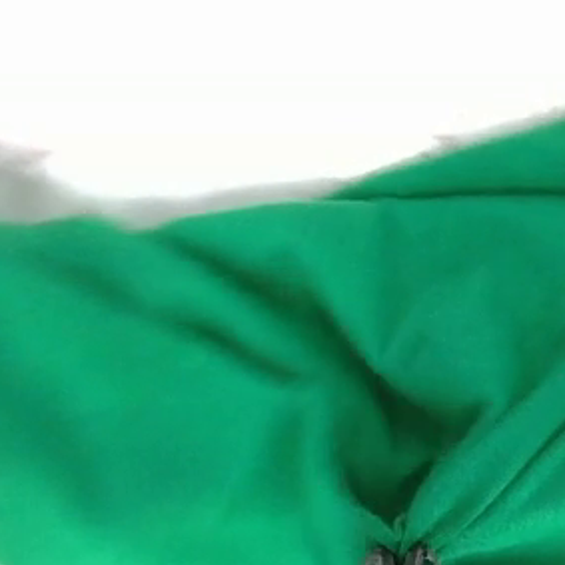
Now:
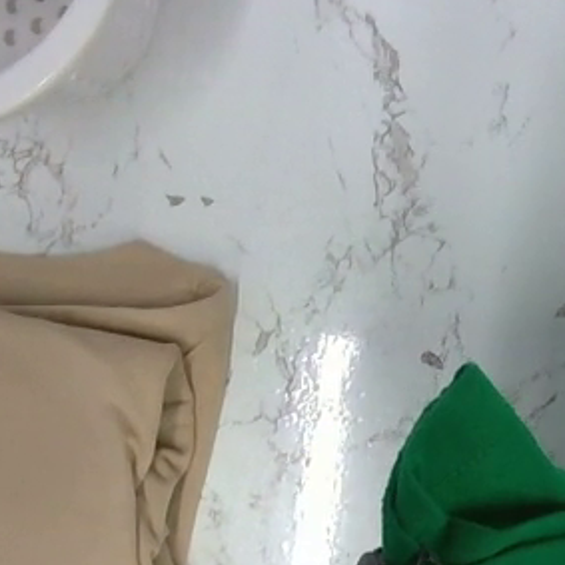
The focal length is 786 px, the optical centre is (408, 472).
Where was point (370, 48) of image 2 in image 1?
out of view
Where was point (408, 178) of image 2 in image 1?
out of view
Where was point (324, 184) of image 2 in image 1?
out of view
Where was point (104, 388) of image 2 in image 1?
out of view
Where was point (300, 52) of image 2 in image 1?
out of view
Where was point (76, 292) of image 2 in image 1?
out of view
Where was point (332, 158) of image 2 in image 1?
out of view
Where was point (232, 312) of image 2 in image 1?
out of view
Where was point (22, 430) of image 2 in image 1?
out of view
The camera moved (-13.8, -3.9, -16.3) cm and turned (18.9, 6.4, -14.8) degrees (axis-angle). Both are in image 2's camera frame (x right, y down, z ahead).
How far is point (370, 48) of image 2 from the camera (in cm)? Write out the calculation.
In image 1: out of view, so can't triangulate
Depth ≈ 30.7 cm
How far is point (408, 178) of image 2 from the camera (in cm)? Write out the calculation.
In image 1: out of view, so can't triangulate
Depth ≈ 31.5 cm
